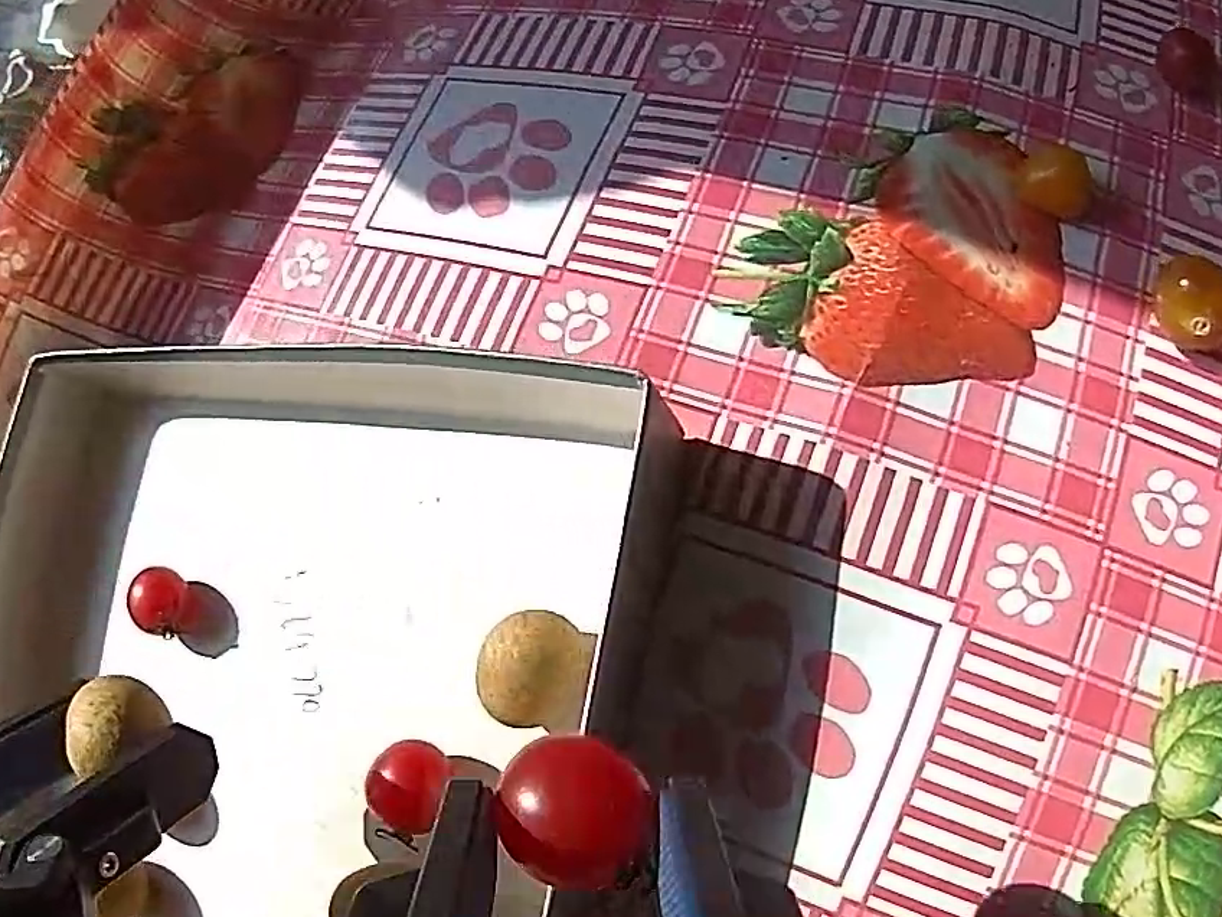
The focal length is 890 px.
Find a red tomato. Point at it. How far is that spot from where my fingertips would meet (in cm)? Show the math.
Where the fingertips would meet: at (576, 828), depth: about 12.9 cm
Red tomato: at (574, 808), depth: about 11.3 cm
Forward = object depth - fingertip depth = 11.3 - 12.9 = -1.6 cm
Right of the fingertips: about 0.0 cm
Down from the fingertips: about -0.7 cm
Total distance = sqrt(forward^2 + right^2 + down^2) = sqrt((-1.6)^2 + 0.0^2 + (-0.7)^2) = 1.7 cm
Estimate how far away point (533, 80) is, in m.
0.249
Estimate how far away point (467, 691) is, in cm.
21.4
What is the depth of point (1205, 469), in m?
0.169
